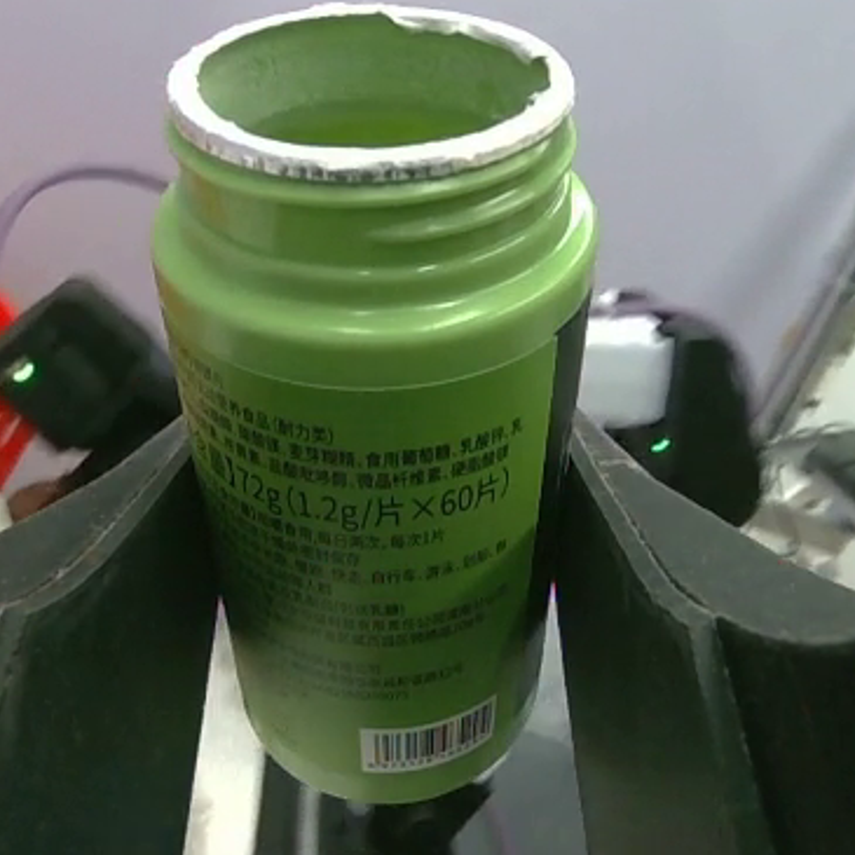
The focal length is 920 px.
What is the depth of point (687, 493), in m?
0.511
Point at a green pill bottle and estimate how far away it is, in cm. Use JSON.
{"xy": [371, 244], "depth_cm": 8.3}
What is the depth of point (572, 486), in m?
0.115
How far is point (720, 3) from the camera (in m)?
0.791
